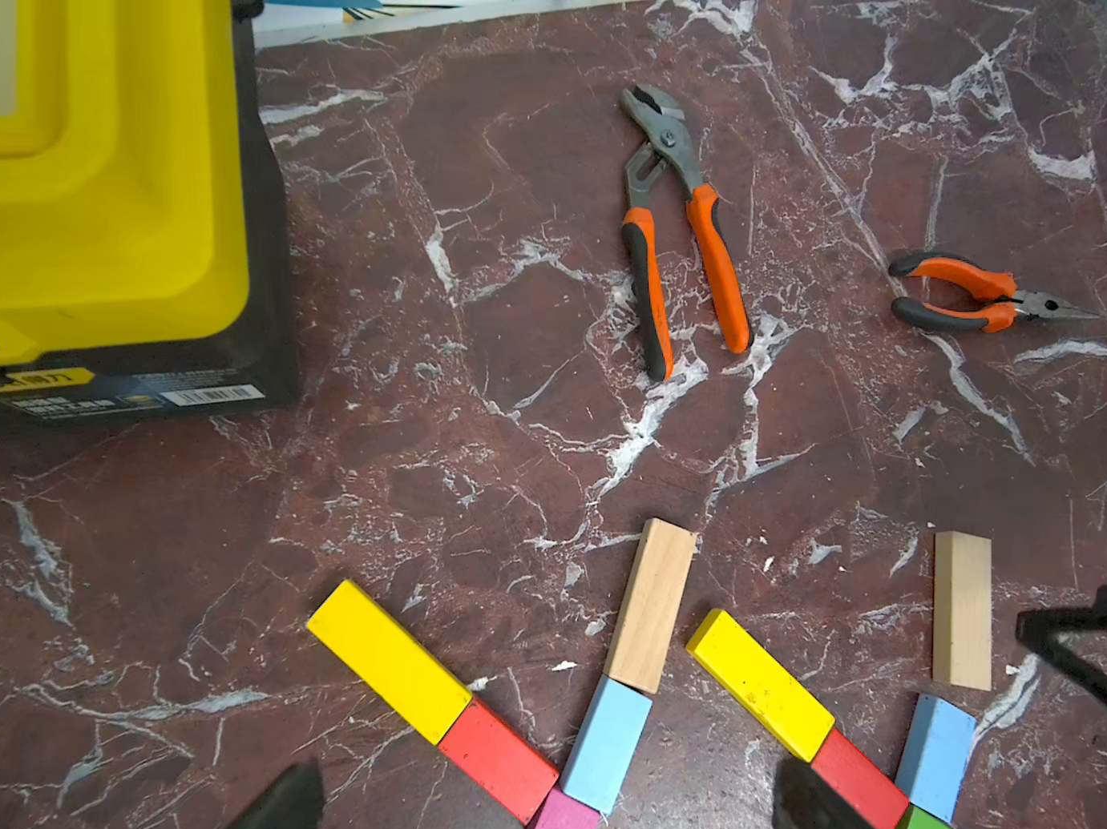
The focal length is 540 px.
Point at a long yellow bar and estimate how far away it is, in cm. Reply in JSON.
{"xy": [725, 649], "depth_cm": 31.4}
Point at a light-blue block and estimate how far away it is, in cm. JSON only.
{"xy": [618, 709], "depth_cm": 29.9}
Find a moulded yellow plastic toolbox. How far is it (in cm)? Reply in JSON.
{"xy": [30, 258], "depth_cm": 14.9}
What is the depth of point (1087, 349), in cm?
41.4
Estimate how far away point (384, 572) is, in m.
0.31
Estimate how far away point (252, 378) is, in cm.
25.5
